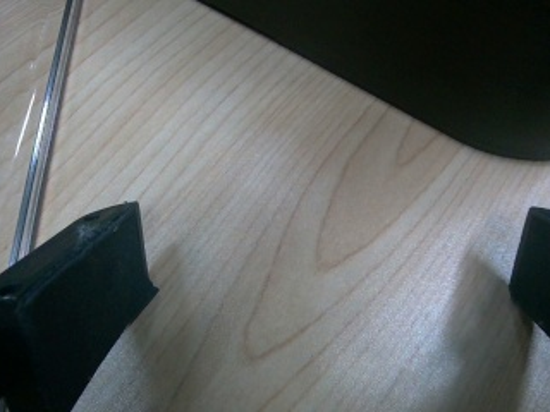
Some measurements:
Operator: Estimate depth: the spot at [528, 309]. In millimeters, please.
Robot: around 82 mm
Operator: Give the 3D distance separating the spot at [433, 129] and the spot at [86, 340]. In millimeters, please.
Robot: around 106 mm
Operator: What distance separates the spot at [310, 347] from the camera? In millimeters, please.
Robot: around 89 mm
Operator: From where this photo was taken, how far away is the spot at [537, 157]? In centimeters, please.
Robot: around 10.4 cm
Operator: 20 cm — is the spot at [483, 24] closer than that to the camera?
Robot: yes
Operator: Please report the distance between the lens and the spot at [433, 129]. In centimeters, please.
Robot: around 11.3 cm
